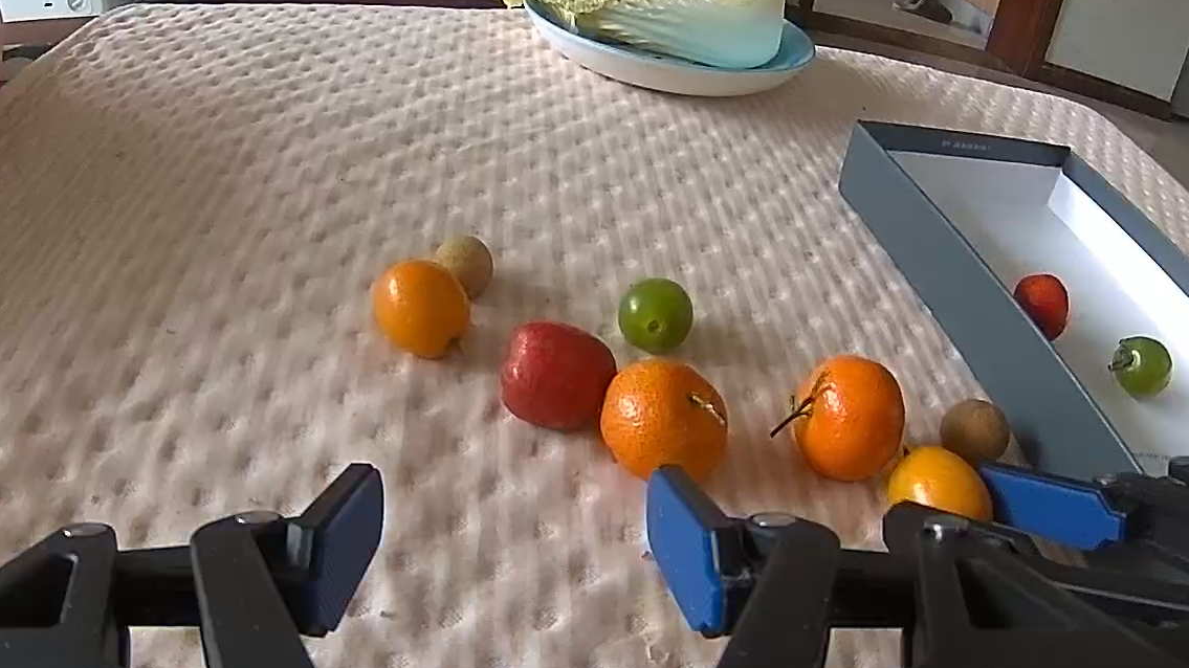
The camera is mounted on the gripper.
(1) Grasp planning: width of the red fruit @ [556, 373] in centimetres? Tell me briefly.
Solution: A grasp on the red fruit @ [556, 373] requires a jaw opening of about 3.2 centimeters.
